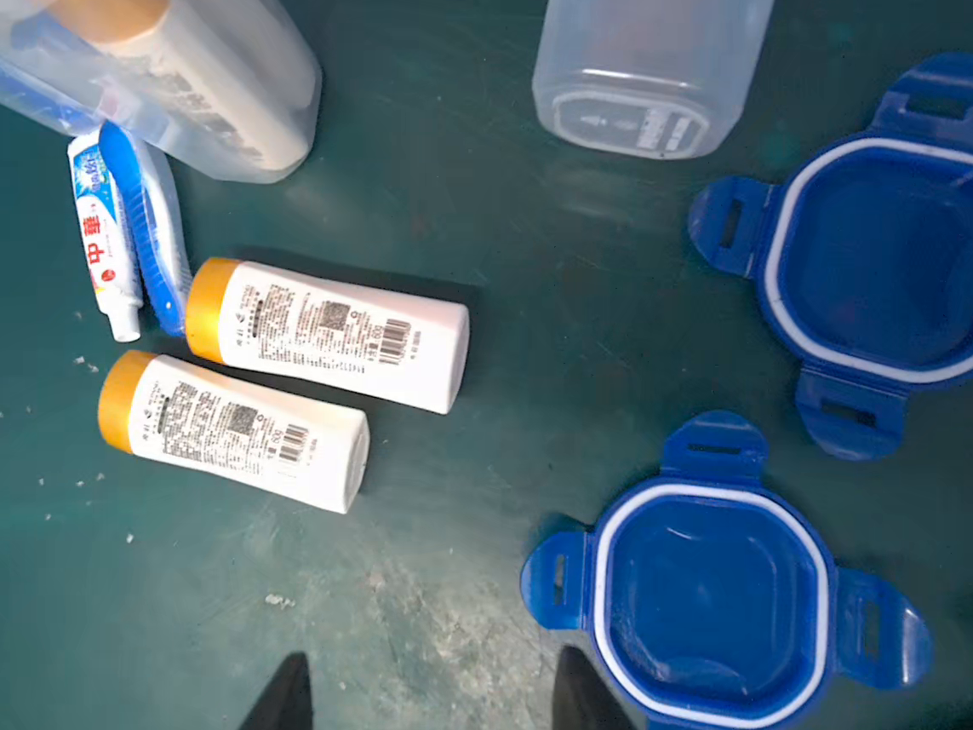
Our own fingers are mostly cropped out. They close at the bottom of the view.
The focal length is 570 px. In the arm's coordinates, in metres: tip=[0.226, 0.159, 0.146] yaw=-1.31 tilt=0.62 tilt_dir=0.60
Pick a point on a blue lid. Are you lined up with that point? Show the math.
Blue lid: at (712, 605)
Where the gripper would land if it went straight down: (502, 545)
Offset right in the image ≈ 0.076 m
Offset up in the image ≈ -0.015 m
Image right, in the arm's axes = (cos(yaw), sin(yaw)) = (cos(-1.31), sin(-1.31)) = (0.258, -0.966)
Image up, in the arm's axes = (-sin(yaw), cos(yaw)) = (0.966, 0.258)
Move = offset right · image right + offset up · image up = 0.076 · (0.258, -0.966) + (-0.015) · (0.966, 0.258) = (0.005, -0.077) m
New position = tip + move = (0.226, 0.159) + (0.005, -0.077) = (0.231, 0.082) m
Distance to move = √(0.005² + (-0.077)²) = 0.077 m
Lined up (within 0.02 m)? 0.077 ≥ 0.02, so no
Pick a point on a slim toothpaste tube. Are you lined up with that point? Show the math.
Slim toothpaste tube: at (101, 240)
Where the gripper would land if it went straight down: (502, 545)
Offset right in the image ≈ -0.178 m
Offset up in the image ≈ 0.122 m
Image right, in the arm's axes = (cos(yaw), sin(yaw)) = (cos(-1.31), sin(-1.31)) = (0.258, -0.966)
Image up, in the arm's axes = (-sin(yaw), cos(yaw)) = (0.966, 0.258)
Move = offset right · image right + offset up · image up = -0.178 · (0.258, -0.966) + 0.122 · (0.966, 0.258) = (0.072, 0.203) m
New position = tip + move = (0.226, 0.159) + (0.072, 0.203) = (0.298, 0.362) m
Distance to move = √(0.072² + 0.203²) = 0.215 m
Lined up (within 0.02 m)? 0.215 ≥ 0.02, so no
